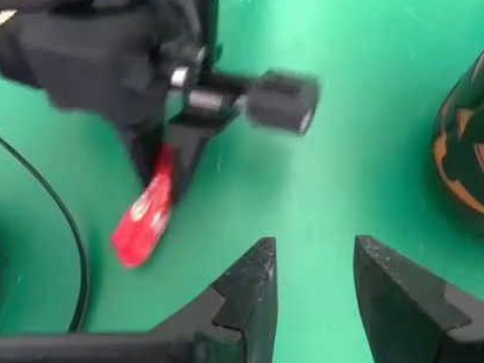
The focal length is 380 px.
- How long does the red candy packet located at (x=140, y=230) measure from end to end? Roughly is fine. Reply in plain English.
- Taking its longest dimension, the red candy packet located at (x=140, y=230) measures about 3 inches.
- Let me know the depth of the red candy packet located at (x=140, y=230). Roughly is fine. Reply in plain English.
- The camera sees the red candy packet located at (x=140, y=230) at a depth of 10 inches.
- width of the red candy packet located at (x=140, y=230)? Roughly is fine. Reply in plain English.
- The real-world width of the red candy packet located at (x=140, y=230) is close to 1 inch.
